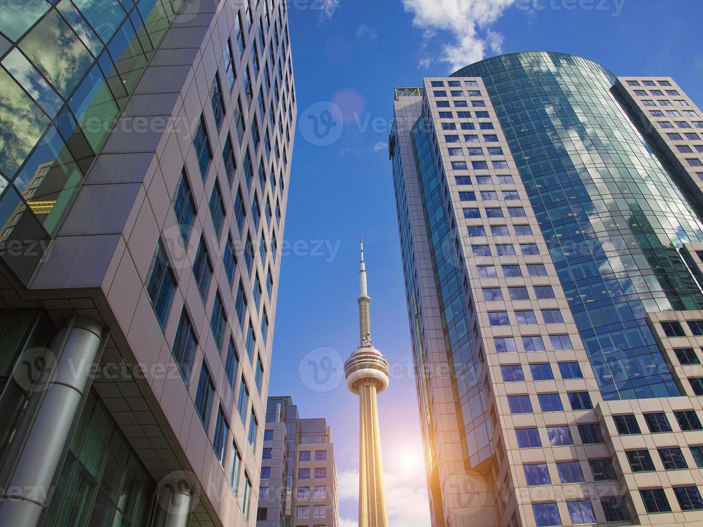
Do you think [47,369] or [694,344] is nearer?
[47,369]

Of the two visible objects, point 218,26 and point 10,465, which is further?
point 218,26

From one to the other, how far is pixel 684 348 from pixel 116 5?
5013cm

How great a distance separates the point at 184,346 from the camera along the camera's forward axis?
19.7 meters

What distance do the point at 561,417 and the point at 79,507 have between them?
1518 inches

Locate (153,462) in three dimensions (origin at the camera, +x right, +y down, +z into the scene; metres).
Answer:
(-7.00, 7.06, 19.31)

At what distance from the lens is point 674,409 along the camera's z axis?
42.6 m

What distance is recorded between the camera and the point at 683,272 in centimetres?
5367

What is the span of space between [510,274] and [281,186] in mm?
26142

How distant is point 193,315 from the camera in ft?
67.4

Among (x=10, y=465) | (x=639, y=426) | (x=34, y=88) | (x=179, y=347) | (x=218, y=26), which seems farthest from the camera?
(x=639, y=426)

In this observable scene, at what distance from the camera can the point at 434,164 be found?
2916 inches

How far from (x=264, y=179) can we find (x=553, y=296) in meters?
32.2

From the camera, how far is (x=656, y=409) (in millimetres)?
42538

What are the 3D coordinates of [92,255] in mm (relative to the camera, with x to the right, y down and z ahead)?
(-6656, -216, 14113)

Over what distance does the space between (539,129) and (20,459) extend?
69.7 m

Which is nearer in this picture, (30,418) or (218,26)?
(30,418)

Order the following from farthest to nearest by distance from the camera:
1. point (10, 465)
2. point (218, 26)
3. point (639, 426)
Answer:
1. point (639, 426)
2. point (218, 26)
3. point (10, 465)

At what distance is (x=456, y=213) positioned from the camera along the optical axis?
61146 mm

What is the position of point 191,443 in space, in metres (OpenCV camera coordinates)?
(-5.72, 6.46, 19.49)

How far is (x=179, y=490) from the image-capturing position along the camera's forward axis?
66.5ft

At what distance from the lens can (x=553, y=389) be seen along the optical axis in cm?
4592

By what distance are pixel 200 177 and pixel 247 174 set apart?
891cm
